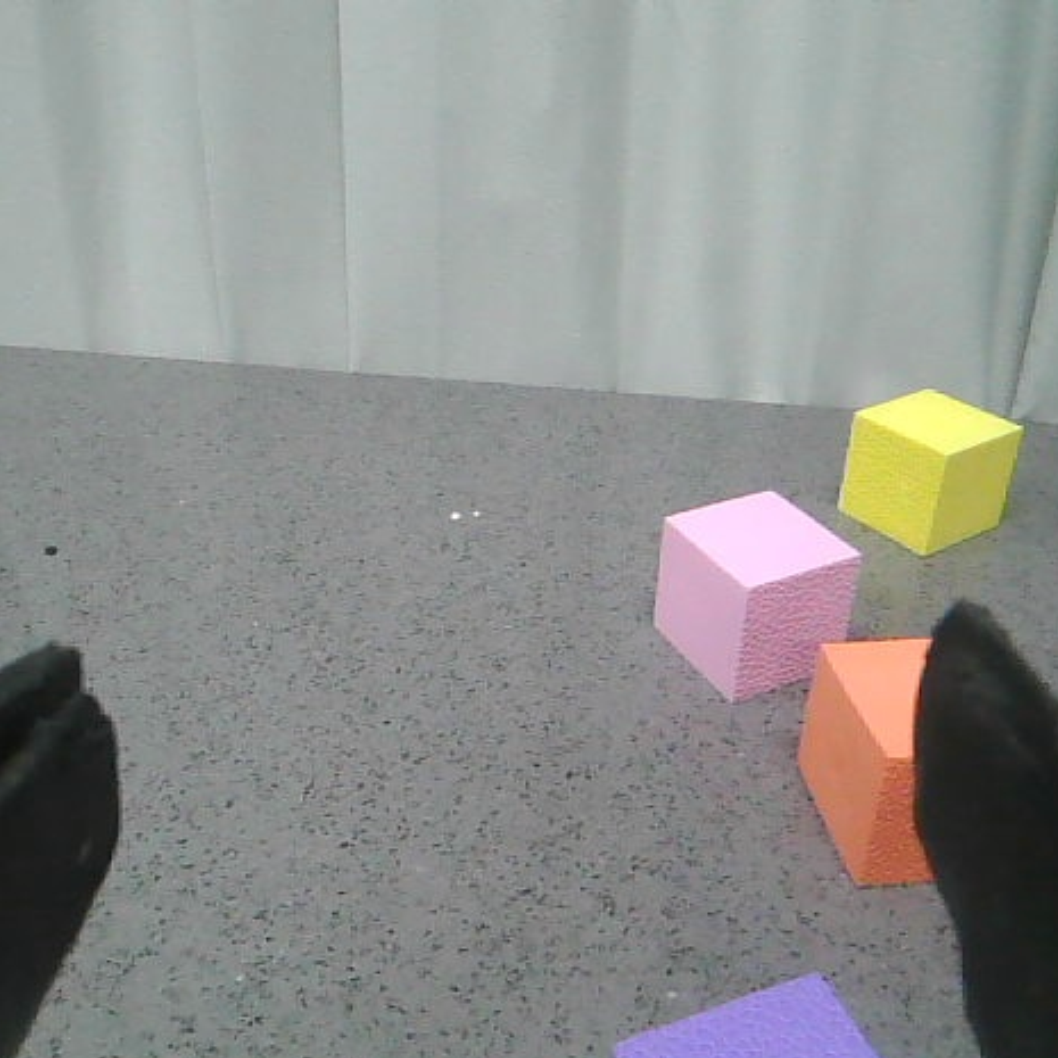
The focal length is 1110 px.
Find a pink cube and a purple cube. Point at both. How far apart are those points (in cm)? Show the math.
Pink cube: at (758, 581), depth ≈ 44.8 cm
Purple cube: at (788, 1036), depth ≈ 27.3 cm
Difference in the image plane ≈ 10.0 cm
Depth difference = 44.8 − 27.3 = 17.5 cm
Total distance = √(difference in the image plane² + depth difference²) = √(10.0² + 17.5²) = 20.2 cm
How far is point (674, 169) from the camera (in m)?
0.688
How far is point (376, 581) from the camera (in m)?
0.547
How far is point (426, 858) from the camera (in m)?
0.394
